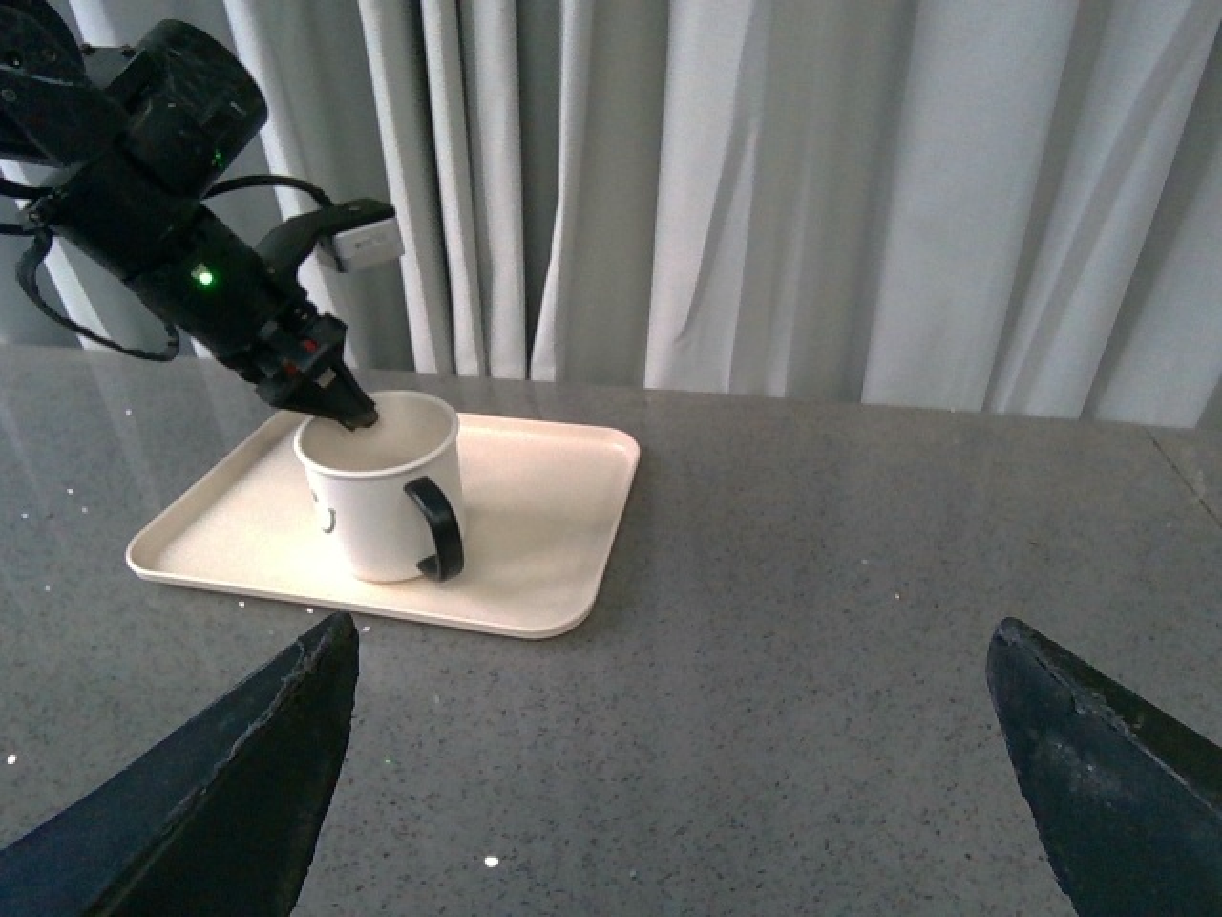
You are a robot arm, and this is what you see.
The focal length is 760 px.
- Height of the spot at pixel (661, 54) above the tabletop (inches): 10.7
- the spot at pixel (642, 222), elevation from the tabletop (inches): 5.9
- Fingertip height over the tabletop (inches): 9.3
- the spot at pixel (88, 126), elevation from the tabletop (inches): 10.5
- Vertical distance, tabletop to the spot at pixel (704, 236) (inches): 5.9
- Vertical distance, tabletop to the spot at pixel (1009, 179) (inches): 7.9
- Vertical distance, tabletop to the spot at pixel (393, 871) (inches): 0.0
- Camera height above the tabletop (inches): 12.1
